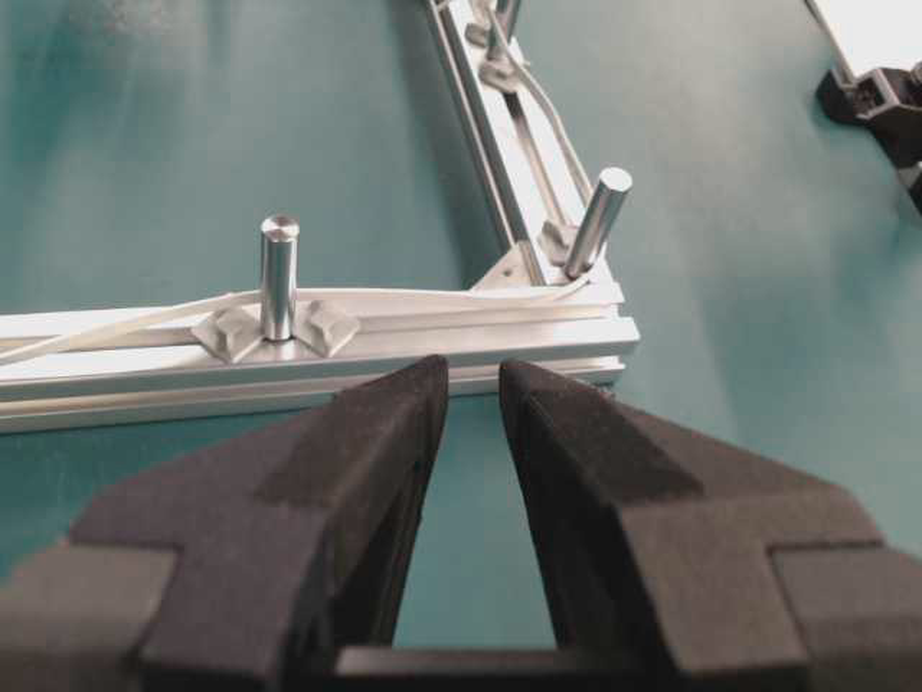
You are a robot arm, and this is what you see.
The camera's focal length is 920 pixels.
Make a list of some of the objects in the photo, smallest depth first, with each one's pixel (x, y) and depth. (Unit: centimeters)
1. silver metal cylinder: [280, 234]; 29.1 cm
2. silver metal cylinder: [612, 186]; 33.6 cm
3. white cable: [509, 297]; 36.0 cm
4. white cable: [578, 175]; 43.8 cm
5. black plastic part: [898, 129]; 52.9 cm

